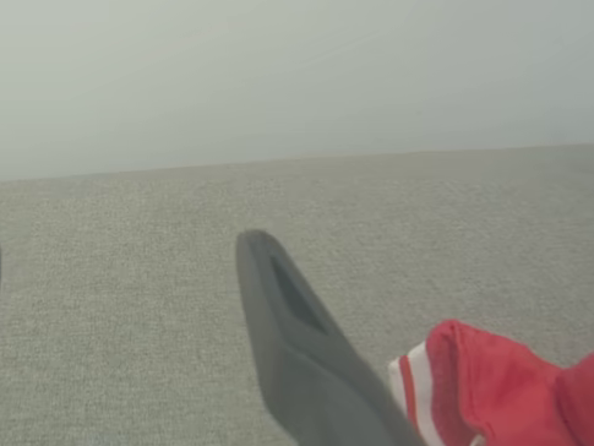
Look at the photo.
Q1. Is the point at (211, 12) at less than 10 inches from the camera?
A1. no

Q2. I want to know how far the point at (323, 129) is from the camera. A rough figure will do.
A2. It's about 27 inches away.

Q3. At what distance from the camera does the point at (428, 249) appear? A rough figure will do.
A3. About 15 inches from the camera.

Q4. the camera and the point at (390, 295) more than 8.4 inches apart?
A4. yes

